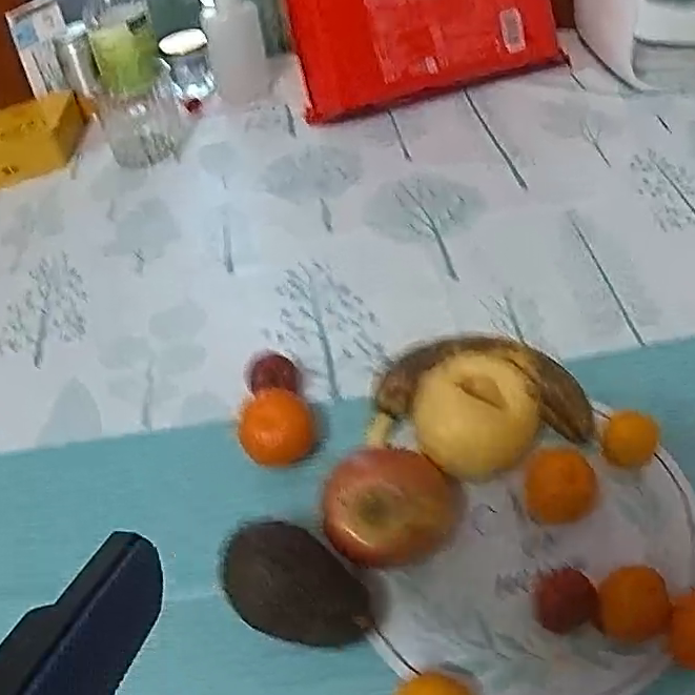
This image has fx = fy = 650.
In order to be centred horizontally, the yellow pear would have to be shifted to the left.
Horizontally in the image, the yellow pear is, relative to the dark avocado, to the right.
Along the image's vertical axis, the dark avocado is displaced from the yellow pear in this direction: down.
